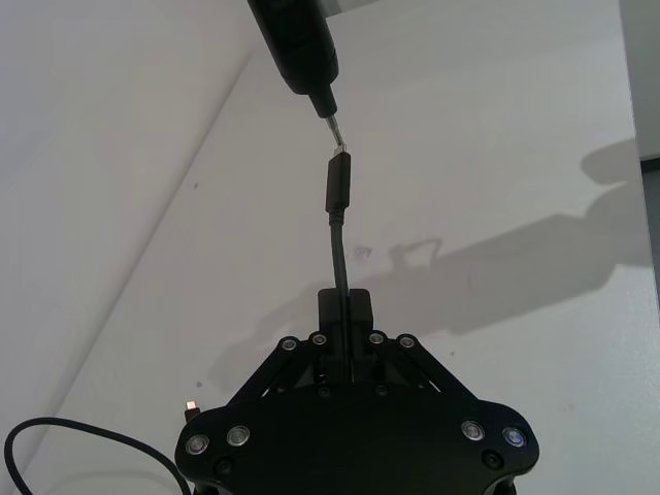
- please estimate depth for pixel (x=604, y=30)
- Approximately 19.1 inches
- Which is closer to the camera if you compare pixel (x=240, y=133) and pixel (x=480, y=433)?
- Pixel (x=480, y=433)
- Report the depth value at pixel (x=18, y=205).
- Approximately 14.9 inches
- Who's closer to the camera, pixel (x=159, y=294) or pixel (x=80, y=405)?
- Pixel (x=80, y=405)
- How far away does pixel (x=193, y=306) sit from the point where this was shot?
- Approximately 15.3 inches
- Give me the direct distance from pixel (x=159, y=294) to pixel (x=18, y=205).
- Approximately 6.0 inches
